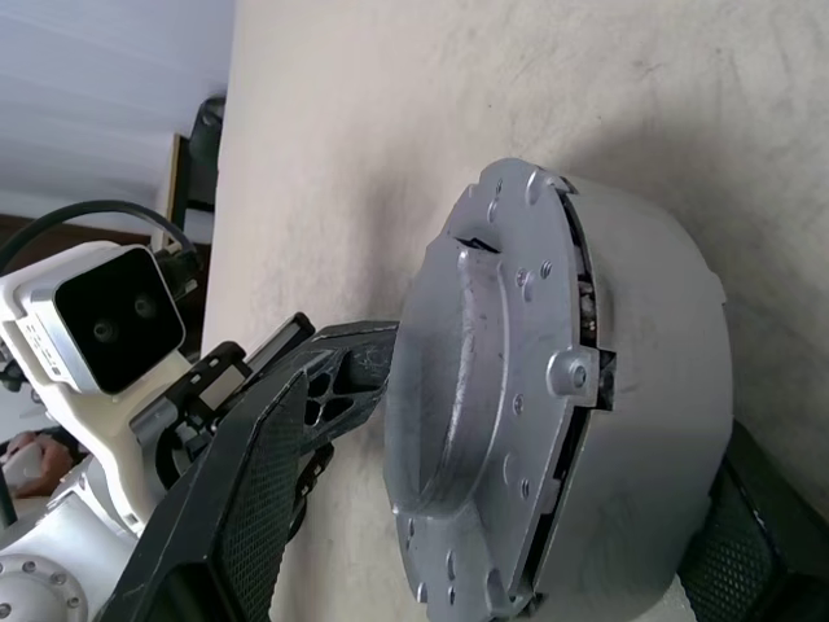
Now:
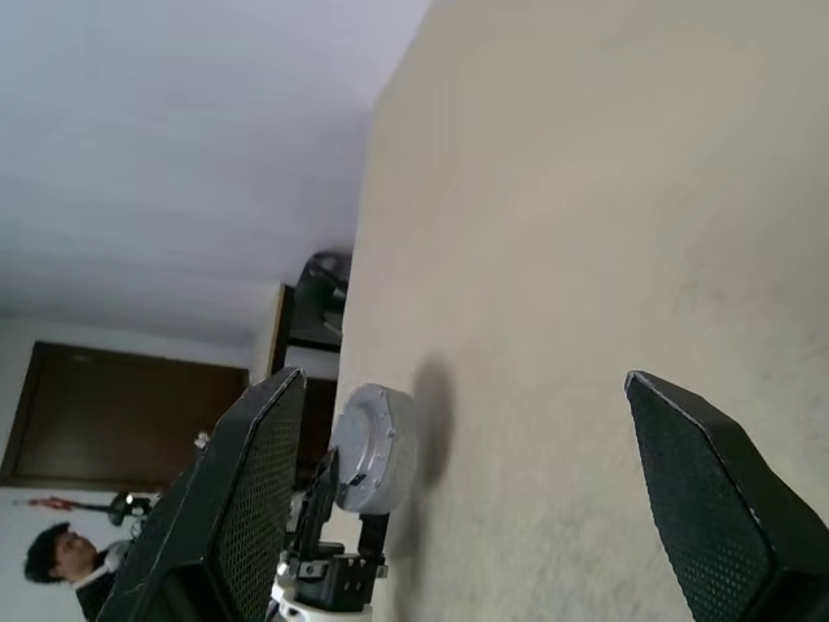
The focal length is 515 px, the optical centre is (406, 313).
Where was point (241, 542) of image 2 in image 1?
on the gripper
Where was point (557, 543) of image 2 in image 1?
[342, 293]
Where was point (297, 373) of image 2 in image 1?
on the gripper
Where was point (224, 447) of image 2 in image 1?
on the gripper
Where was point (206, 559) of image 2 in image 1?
on the gripper
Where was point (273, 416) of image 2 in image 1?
on the gripper
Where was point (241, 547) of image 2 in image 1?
on the gripper
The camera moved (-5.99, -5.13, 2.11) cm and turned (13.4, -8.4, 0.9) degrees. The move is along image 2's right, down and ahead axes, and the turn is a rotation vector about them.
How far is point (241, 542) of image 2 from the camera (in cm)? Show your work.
Same point in image 1: it moves with the camera, so can't triangulate
Depth: about 7.0 cm
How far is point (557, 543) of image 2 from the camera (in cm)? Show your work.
Same point in image 1: (342, 293)
Lens distortion: small
With the camera's turn undone = (342, 293) rotated by (-13.4, 8.4, -0.9) degrees = (418, 415)
Parallax in x = 418 - 557 = -139 px
Pixels from centre = 418 - 406 = 12 px
Depth = (focal length * move right - pixels from centre * move ahead) / parallax = (515 * (-5.99) - 12 * 2.11) / (-139) = (-3084.85 - 25.32) / (-139) = -3110.17 / (-139) = 22.4 cm
